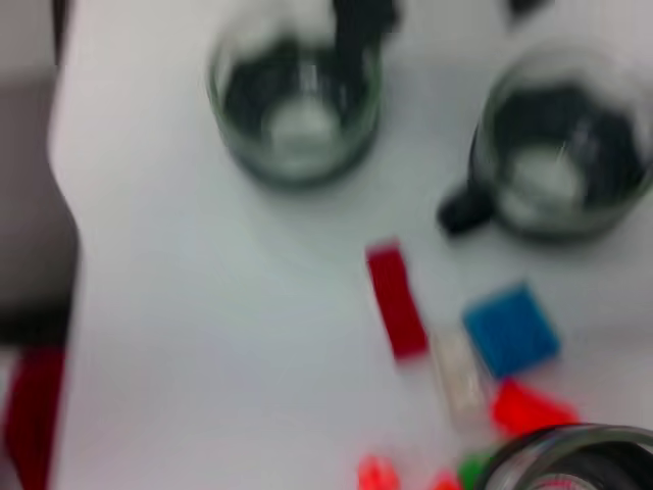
Compute the depth of pixel (403, 291) in camera coordinates.
A: 7.3 cm
B: 27.8 cm
C: 14.2 cm
=> B
Compute the depth of pixel (506, 323) in camera coordinates.
A: 13.3 cm
B: 26.8 cm
=> B
Compute the depth of pixel (91, 433) in camera coordinates.
A: 26.7 cm
B: 12.5 cm
C: 18.2 cm
=> A
Compute the depth of pixel (83, 240) in camera coordinates.
A: 29.6 cm
B: 51.7 cm
=> A
Compute the depth of pixel (548, 18) in camera coordinates.
A: 32.5 cm
B: 19.3 cm
C: 11.5 cm
D: 54.6 cm
=> A
Compute the depth of pixel (499, 246) in camera coordinates.
A: 16.3 cm
B: 28.8 cm
=> B
Estimate, in the real 3D scene, the distance from pixel (308, 86) to pixel (506, 323).
A: 109.3 cm
B: 28.4 cm
C: 55.8 cm
D: 14.5 cm
=> D
Is pixel (308, 86) at less than 50 cm from the camera?
A: No
B: Yes
=> B
